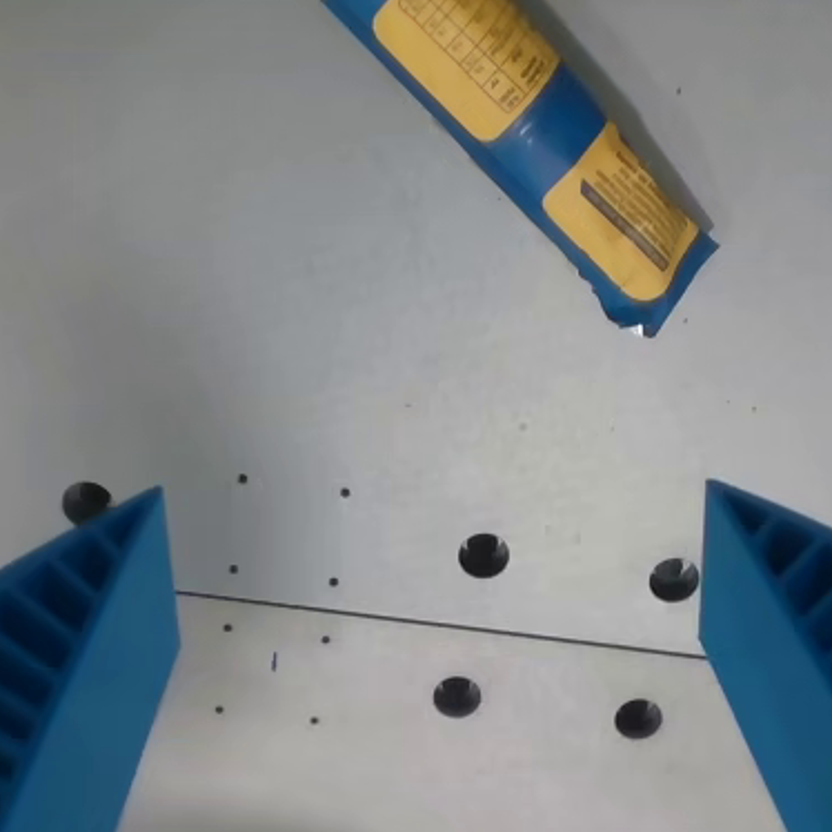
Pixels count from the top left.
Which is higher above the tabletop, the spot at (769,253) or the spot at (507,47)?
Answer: The spot at (507,47)
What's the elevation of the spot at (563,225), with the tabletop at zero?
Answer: 2.6 cm
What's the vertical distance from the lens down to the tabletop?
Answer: 42.9 cm
